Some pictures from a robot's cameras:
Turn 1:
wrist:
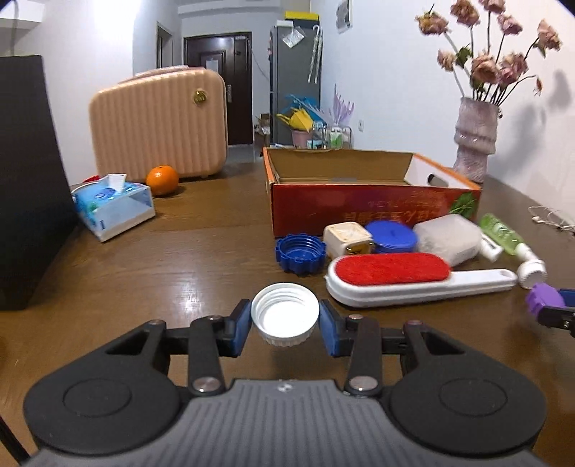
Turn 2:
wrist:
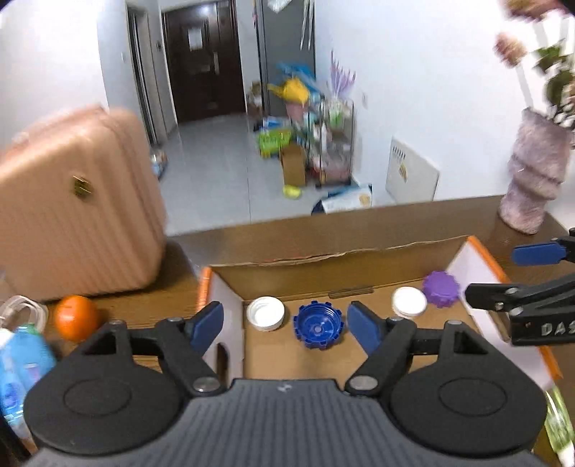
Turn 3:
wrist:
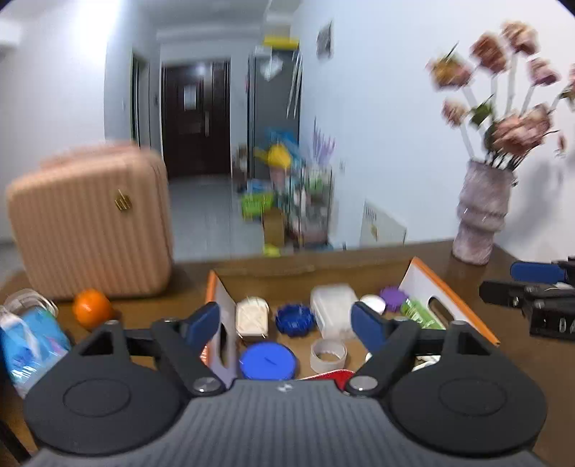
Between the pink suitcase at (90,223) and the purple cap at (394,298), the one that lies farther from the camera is the purple cap.
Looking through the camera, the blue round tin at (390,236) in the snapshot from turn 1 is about 292 mm away.
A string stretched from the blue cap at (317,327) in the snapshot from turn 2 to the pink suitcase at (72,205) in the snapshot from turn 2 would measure 311 mm.
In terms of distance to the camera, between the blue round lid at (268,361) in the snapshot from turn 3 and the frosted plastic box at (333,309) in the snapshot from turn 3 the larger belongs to the frosted plastic box.
